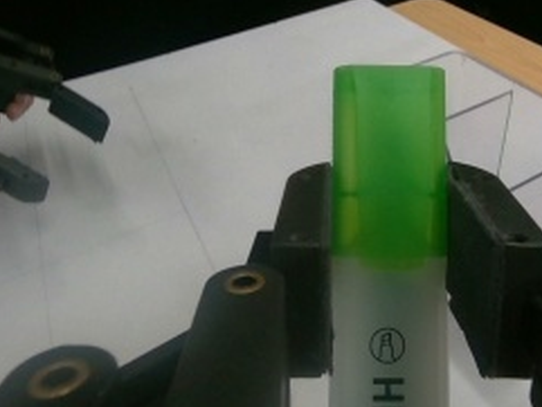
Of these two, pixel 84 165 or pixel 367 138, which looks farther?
pixel 84 165

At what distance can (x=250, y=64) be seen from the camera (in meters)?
0.491

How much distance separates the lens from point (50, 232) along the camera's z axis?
35.5cm

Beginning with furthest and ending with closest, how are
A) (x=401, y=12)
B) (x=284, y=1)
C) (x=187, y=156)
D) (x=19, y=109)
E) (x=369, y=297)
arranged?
1. (x=284, y=1)
2. (x=401, y=12)
3. (x=187, y=156)
4. (x=19, y=109)
5. (x=369, y=297)

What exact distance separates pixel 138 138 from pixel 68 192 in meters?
0.071

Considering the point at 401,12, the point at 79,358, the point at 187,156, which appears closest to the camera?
the point at 79,358

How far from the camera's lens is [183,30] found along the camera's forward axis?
1039mm

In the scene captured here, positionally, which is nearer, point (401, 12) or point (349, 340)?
point (349, 340)

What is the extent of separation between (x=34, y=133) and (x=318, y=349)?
1.429 ft

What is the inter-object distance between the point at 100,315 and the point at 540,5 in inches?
52.45

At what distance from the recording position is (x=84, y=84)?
19.86 inches

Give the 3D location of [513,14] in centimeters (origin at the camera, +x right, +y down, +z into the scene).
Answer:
(67.7, -52.9, 125.6)

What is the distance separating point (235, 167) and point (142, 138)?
95 mm

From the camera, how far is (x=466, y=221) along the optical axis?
80 millimetres

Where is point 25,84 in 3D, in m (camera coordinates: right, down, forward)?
(-0.153, -0.076, 0.331)

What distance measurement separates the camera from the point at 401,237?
87 millimetres

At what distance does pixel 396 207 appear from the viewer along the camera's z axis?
8.7 cm

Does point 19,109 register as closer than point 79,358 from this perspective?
No

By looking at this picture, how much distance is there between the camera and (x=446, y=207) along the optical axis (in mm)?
89

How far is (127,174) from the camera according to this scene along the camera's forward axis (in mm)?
389

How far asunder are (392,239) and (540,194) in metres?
0.138

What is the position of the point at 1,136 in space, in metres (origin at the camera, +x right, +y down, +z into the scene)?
(-0.229, -0.059, 0.456)

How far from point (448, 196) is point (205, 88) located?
0.403m
